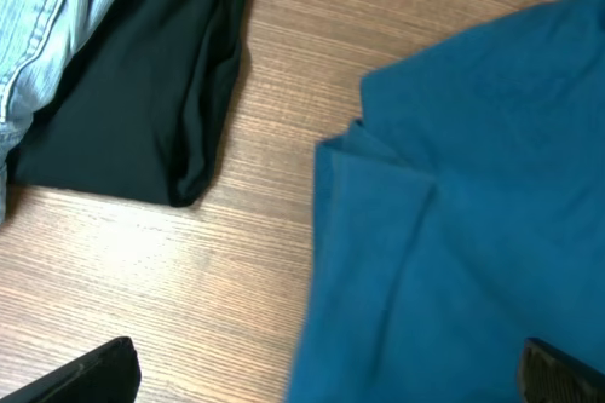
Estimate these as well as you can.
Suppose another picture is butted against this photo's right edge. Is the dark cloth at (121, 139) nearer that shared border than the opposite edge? No.
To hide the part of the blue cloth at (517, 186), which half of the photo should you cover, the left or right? Right.
